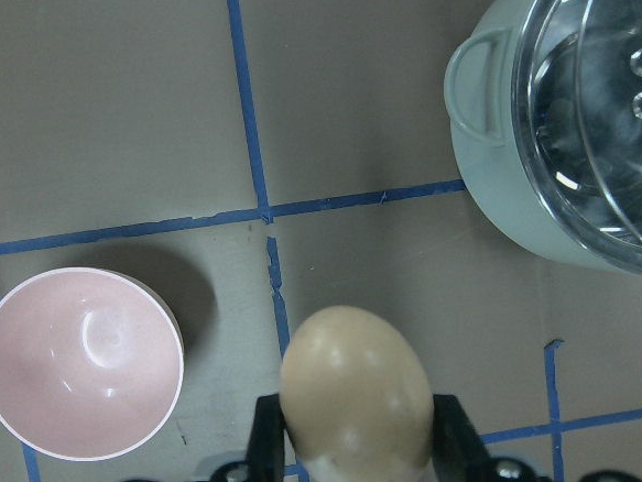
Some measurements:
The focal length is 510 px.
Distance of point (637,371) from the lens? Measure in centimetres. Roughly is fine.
It's about 48 cm away.
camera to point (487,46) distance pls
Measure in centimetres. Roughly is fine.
Looks like 32 cm.
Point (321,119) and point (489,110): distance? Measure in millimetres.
That's roughly 153 mm.
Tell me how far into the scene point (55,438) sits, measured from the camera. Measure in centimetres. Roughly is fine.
I'd say 40 cm.
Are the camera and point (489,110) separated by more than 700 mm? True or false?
false
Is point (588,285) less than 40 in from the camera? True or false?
true
